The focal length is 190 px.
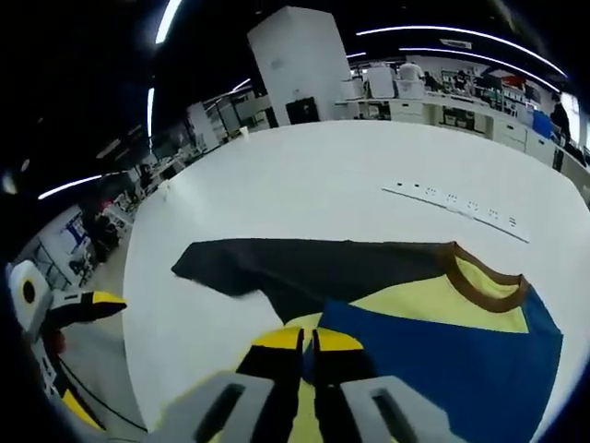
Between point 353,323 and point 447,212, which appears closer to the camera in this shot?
point 353,323

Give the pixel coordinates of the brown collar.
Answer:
[481, 269]

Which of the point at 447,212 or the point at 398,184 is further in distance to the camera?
the point at 398,184

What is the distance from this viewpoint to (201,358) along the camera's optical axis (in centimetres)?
18.4

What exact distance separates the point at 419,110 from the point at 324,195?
6.435 ft

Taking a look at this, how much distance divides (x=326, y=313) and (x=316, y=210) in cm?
19.5

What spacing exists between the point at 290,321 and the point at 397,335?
4.37 inches

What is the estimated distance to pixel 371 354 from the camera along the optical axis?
5.60 inches

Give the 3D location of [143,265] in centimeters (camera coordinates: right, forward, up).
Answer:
(-43.8, 39.4, -7.8)

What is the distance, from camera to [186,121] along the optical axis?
13.322ft

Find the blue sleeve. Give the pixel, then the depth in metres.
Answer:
[442, 360], 0.113 metres

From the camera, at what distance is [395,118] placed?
1663 millimetres

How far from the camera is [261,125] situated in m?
4.62

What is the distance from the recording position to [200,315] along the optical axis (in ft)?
0.77

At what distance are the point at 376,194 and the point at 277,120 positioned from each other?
2979 mm

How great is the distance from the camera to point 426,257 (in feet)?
0.66

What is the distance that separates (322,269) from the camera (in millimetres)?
237

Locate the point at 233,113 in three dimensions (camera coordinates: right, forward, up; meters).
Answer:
(-2.084, 4.658, 3.666)

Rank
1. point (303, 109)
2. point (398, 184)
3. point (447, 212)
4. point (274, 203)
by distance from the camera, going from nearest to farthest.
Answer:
point (447, 212), point (398, 184), point (274, 203), point (303, 109)
